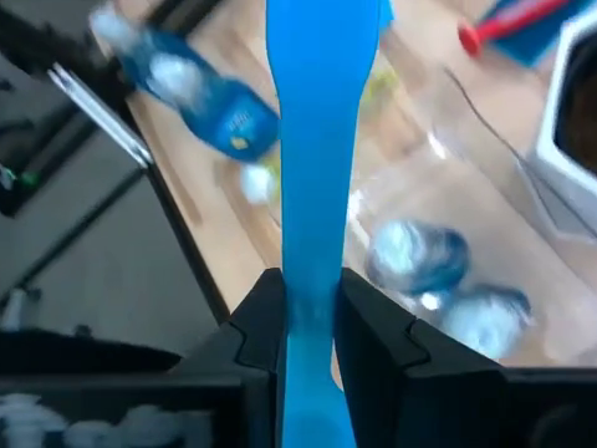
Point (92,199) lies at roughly 180.9 centimeters from the camera.
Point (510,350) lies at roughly 33.8 centimeters from the camera.
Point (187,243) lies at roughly 48.8 centimeters from the camera.
